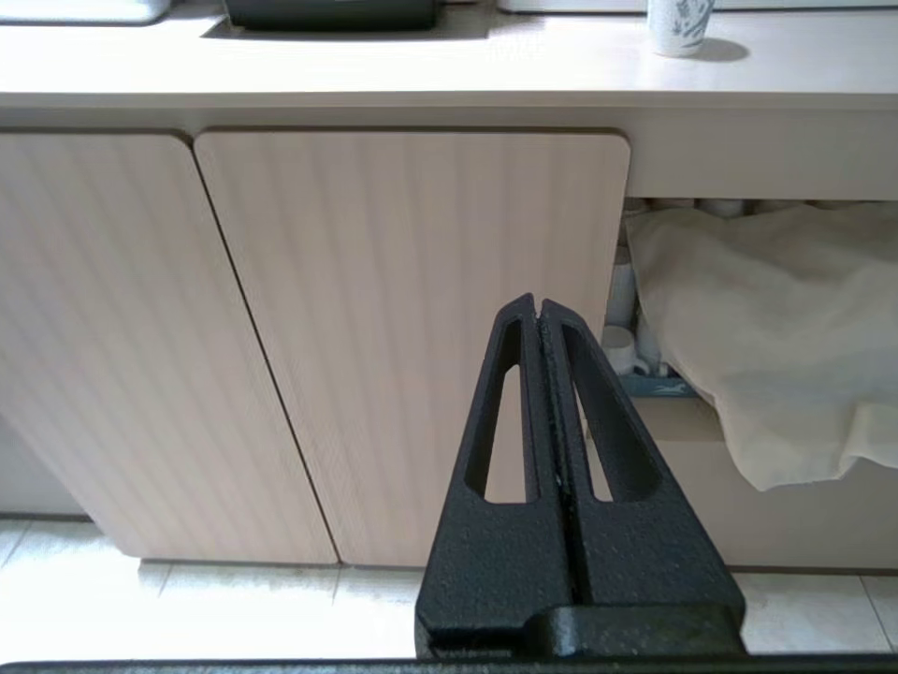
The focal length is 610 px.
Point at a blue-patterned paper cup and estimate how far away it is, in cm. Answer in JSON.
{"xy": [677, 38], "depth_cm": 57.2}
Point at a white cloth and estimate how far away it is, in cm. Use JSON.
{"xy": [869, 324], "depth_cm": 82.4}
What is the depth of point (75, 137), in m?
0.56
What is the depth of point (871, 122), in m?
0.54
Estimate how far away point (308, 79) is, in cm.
55.5
